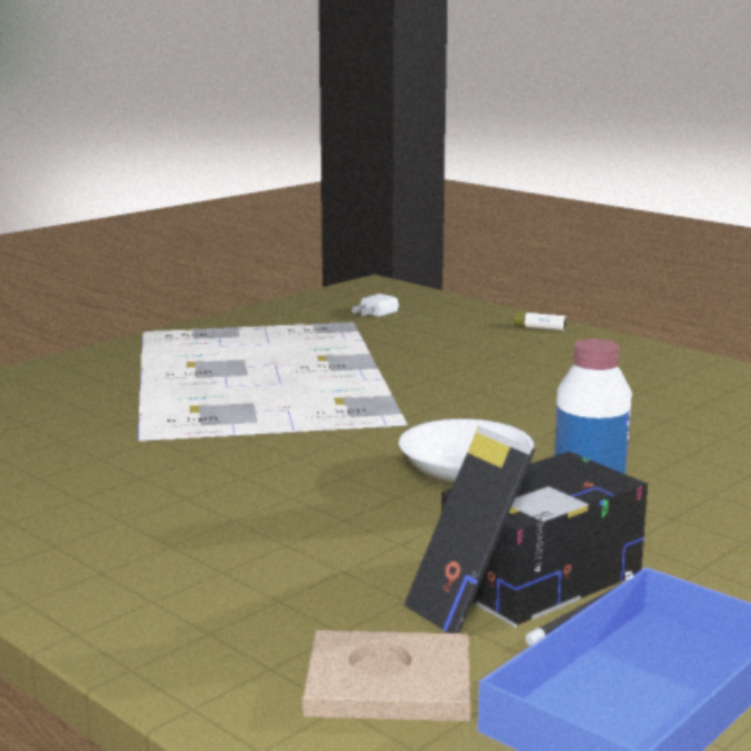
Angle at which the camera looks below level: 18°
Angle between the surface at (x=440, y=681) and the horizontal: 0°
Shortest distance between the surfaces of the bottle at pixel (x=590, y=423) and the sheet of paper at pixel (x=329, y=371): 0.152 metres
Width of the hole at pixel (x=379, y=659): 0.032 metres
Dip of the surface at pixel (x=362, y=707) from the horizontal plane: 89°
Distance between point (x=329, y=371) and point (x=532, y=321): 0.239 metres
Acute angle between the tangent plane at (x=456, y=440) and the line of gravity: 43°
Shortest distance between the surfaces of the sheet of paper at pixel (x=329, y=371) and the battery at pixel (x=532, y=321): 0.156 metres
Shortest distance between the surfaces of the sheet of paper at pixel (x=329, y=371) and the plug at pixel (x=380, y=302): 0.013 metres
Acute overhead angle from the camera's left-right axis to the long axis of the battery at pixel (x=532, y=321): 19°
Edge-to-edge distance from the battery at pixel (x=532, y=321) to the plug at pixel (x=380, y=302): 0.126 metres
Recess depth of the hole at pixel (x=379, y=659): 0.008 metres
